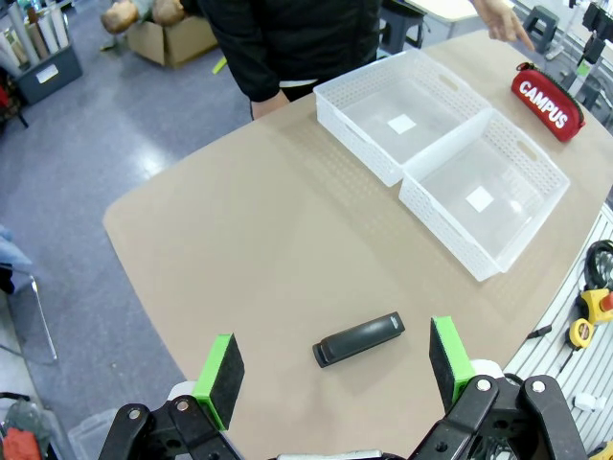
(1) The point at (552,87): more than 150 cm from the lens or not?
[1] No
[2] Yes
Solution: [1]
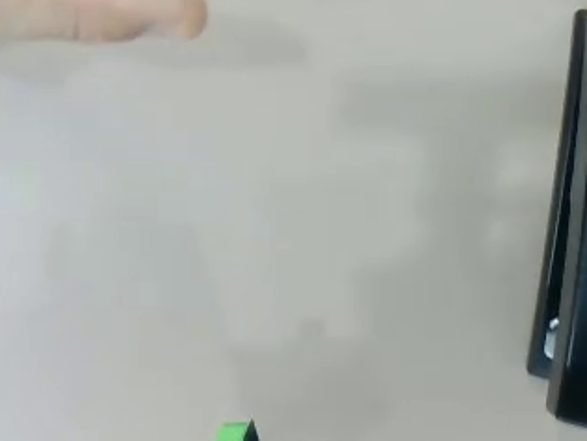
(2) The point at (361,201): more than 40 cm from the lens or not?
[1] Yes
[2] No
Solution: [2]
